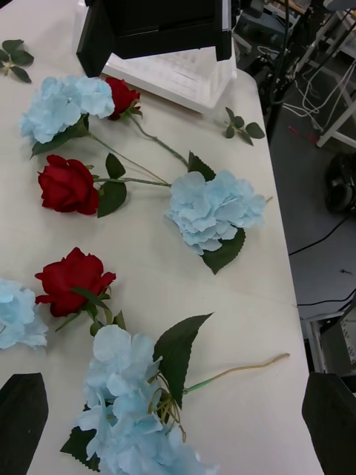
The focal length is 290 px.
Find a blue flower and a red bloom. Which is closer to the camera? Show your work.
Blue flower: at (202, 213), depth: about 45.8 cm
Red bloom: at (58, 280), depth: about 32.4 cm
Depths: 32.4 < 45.8
Answer: red bloom
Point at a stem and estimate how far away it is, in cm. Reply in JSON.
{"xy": [182, 159], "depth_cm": 61.5}
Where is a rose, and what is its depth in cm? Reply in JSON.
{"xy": [122, 98], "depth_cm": 57.5}
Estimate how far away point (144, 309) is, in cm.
40.1
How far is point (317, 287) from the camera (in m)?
1.68
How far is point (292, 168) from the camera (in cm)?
232.2
